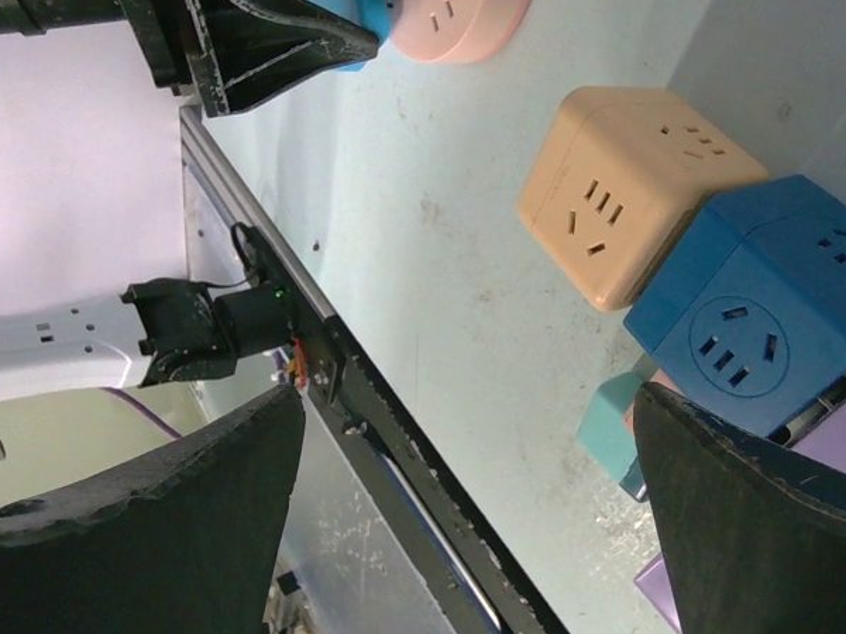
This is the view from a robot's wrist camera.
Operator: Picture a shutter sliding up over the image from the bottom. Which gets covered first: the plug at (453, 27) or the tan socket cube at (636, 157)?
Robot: The tan socket cube.
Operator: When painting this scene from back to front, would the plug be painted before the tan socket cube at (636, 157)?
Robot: Yes.
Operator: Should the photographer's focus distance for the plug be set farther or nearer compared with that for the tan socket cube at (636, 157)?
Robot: Farther.
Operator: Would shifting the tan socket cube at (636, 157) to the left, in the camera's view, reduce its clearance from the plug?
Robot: Yes.
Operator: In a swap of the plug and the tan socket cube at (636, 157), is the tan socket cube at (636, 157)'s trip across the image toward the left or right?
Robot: Left.
